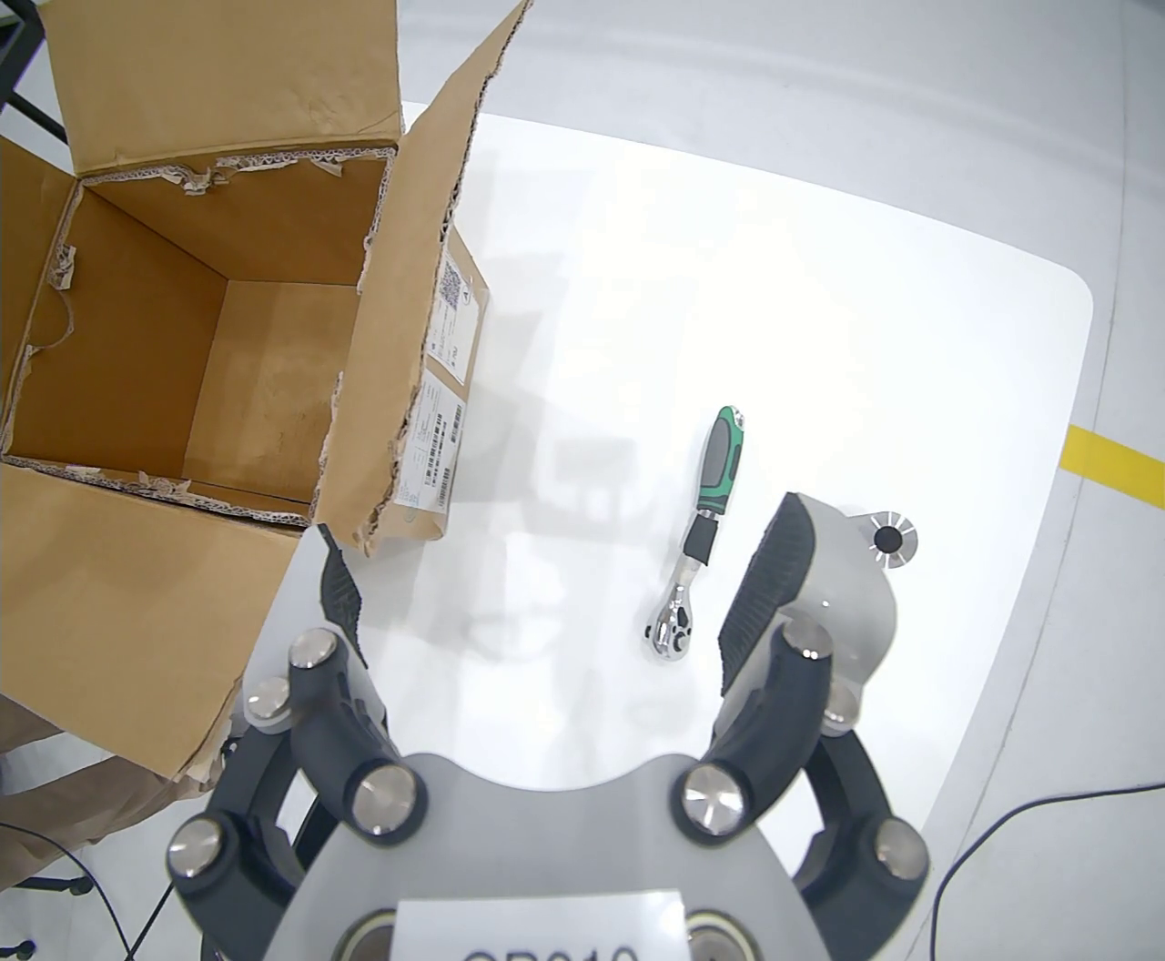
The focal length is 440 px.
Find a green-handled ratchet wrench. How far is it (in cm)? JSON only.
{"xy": [669, 635], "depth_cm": 33.9}
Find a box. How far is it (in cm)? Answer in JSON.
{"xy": [244, 318], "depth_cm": 43.3}
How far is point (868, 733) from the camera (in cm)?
31.9
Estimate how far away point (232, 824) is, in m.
0.06
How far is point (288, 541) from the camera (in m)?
0.23
